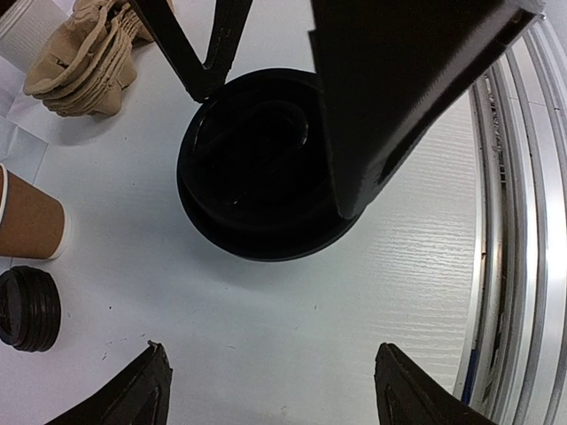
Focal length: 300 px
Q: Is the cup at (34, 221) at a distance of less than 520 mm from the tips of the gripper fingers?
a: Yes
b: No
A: a
